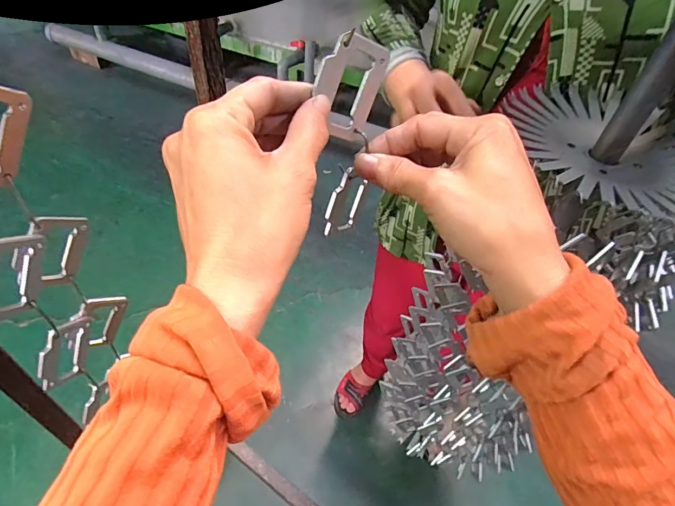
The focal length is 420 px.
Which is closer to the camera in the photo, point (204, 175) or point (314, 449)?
point (204, 175)

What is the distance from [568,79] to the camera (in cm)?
46.1

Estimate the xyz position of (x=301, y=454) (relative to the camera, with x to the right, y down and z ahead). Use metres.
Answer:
(-0.110, 0.607, 1.253)

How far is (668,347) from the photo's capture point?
1517mm

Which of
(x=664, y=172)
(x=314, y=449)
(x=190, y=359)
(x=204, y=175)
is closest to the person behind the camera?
(x=190, y=359)

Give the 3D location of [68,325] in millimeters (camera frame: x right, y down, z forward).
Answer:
(-188, 51, 286)

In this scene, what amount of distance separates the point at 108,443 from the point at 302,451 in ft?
4.060

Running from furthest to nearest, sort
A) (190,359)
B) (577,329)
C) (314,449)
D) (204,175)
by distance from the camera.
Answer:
(314,449), (577,329), (204,175), (190,359)

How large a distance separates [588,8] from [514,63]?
7.9 centimetres

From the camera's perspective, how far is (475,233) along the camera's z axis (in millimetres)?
200

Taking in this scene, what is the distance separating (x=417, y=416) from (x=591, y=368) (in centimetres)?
58.7

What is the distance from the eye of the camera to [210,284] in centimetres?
16.1

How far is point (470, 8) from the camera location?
47.1 cm

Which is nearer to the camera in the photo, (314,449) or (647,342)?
(314,449)

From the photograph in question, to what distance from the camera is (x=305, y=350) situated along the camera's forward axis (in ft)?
4.743

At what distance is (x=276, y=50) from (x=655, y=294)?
270.3 centimetres

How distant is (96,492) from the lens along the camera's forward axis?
0.136 m

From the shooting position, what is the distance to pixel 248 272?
16.4 cm

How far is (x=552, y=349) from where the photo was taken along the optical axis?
0.197 metres

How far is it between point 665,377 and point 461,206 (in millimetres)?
1738

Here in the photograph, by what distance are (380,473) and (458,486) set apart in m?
0.220

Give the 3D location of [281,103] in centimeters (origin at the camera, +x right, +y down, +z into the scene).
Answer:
(-2.8, -7.4, 20.6)

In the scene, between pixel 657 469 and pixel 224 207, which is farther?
pixel 657 469
